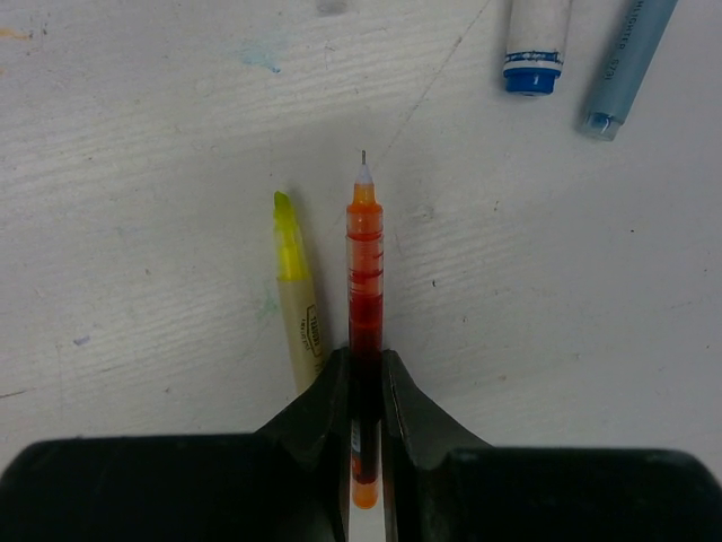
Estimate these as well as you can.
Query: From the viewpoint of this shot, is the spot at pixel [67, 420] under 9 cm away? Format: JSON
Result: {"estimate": false}
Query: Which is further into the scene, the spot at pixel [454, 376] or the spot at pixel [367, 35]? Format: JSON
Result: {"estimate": "spot at pixel [454, 376]"}
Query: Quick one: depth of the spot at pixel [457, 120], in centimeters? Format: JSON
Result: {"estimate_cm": 13.1}
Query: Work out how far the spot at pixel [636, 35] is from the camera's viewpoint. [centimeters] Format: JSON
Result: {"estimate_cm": 12.1}
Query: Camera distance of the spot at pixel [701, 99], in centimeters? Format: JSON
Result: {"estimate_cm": 13.4}
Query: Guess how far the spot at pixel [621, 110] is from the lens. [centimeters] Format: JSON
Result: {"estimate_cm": 12.6}
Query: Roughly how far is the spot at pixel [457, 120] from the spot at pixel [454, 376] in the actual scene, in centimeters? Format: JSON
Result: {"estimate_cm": 8.5}
